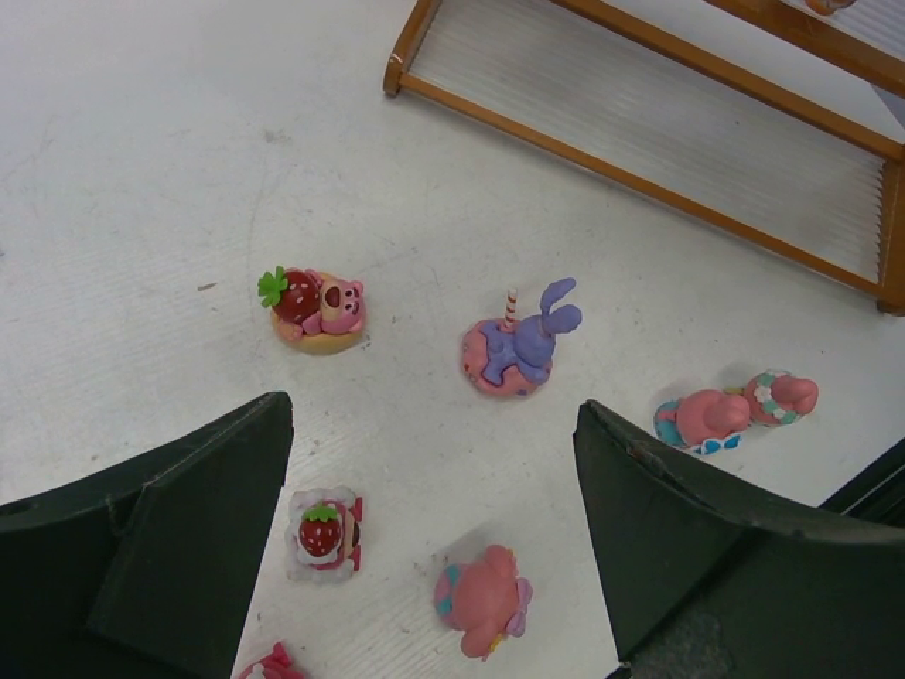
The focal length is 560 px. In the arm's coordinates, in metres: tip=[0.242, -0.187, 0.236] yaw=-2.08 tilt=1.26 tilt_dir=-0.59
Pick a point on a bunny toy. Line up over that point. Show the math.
Bunny toy: at (506, 354)
Spot straight below the gripper: (361, 492)
Gap right in the image ~ 0.087 m
Gap up in the image ~ 0.089 m
Image right, in the arm's axes = (cos(yaw), sin(yaw)) = (cos(-2.08), sin(-2.08)) = (-0.487, -0.873)
Image up, in the arm's axes = (-sin(yaw), cos(yaw)) = (0.873, -0.487)
Move = gap right * image right + gap up * image up = 0.087 * (-0.487, -0.873) + 0.089 * (0.873, -0.487) = (0.035, -0.119) m
Goal = tip + move = (0.242, -0.187) + (0.035, -0.119) = (0.277, -0.306) m
Distance to move = sqrt(0.035**2 + (-0.119)**2) = 0.124 m
Already lined up (within 0.02 m)? 0.124 >= 0.02, so no
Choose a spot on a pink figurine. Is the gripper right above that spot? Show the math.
Pink figurine: at (709, 420)
Spot straight below the gripper: (361, 492)
Gap right in the image ~ 0.218 m
Gap up in the image ~ 0.046 m
Image right, in the arm's axes = (cos(yaw), sin(yaw)) = (cos(-2.08), sin(-2.08)) = (-0.487, -0.873)
Image up, in the arm's axes = (-sin(yaw), cos(yaw)) = (0.873, -0.487)
Move = gap right * image right + gap up * image up = 0.218 * (-0.487, -0.873) + 0.046 * (0.873, -0.487) = (-0.066, -0.213) m
Goal = tip + move = (0.242, -0.187) + (-0.066, -0.213) = (0.176, -0.400) m
Distance to move = sqrt((-0.066)**2 + (-0.213)**2) = 0.223 m
Lined up (within 0.02 m)? 0.223 >= 0.02, so no
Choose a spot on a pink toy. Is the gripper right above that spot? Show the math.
Pink toy: at (482, 597)
Spot straight below the gripper: (361, 492)
Gap right in the image ~ 0.065 m
Gap up in the image ~ -0.059 m
Image right, in the arm's axes = (cos(yaw), sin(yaw)) = (cos(-2.08), sin(-2.08)) = (-0.487, -0.873)
Image up, in the arm's axes = (-sin(yaw), cos(yaw)) = (0.873, -0.487)
Move = gap right * image right + gap up * image up = 0.065 * (-0.487, -0.873) + (-0.059) * (0.873, -0.487) = (-0.083, -0.028) m
Goal = tip + move = (0.242, -0.187) + (-0.083, -0.028) = (0.159, -0.215) m
Distance to move = sqrt((-0.083)**2 + (-0.028)**2) = 0.088 m
Lined up (within 0.02 m)? 0.088 >= 0.02, so no
